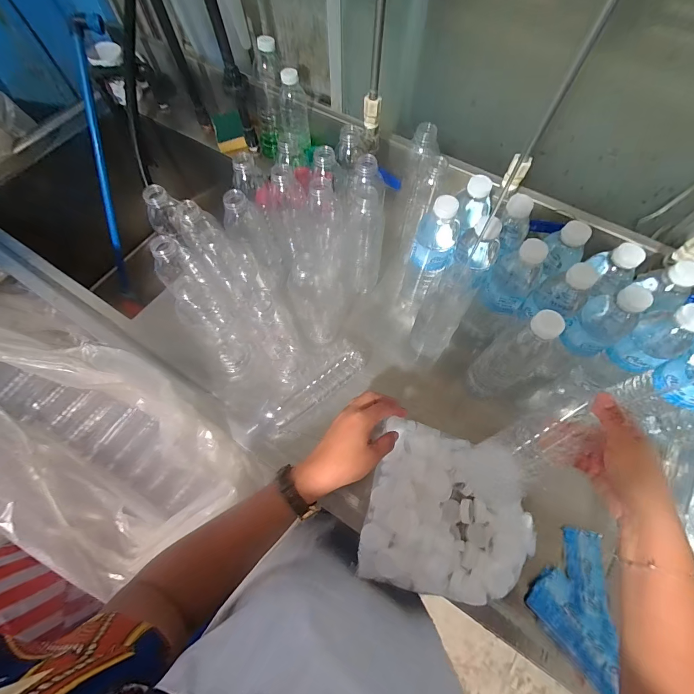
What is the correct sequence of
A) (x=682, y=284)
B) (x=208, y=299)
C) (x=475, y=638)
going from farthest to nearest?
(x=475, y=638) > (x=208, y=299) > (x=682, y=284)

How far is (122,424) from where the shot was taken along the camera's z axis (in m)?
0.815

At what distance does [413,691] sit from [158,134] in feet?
3.946

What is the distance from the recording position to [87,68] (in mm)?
796

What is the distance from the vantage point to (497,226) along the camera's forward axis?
1.385 feet

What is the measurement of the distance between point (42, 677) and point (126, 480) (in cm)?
73.5

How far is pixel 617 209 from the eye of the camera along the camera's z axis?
590 millimetres

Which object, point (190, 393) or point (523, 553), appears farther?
point (190, 393)

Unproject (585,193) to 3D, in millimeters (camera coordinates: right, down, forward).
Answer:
(441, -283, 614)

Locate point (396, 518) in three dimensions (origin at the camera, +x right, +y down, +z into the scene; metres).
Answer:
(0.064, 0.220, 0.424)

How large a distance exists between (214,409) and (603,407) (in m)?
0.558

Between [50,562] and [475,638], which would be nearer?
[50,562]

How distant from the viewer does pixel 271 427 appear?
519mm

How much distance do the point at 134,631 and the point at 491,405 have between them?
539 millimetres

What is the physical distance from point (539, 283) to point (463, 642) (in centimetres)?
117.0

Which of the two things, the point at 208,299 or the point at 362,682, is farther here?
the point at 208,299

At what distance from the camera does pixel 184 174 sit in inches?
40.54

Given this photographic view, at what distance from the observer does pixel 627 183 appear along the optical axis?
560 mm

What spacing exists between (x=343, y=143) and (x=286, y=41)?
471 millimetres

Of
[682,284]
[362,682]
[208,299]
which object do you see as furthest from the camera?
[208,299]

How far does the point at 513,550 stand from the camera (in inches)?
16.49

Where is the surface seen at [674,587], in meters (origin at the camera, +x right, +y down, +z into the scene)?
(0.274, 0.201, 0.278)

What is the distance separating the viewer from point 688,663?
0.256 metres
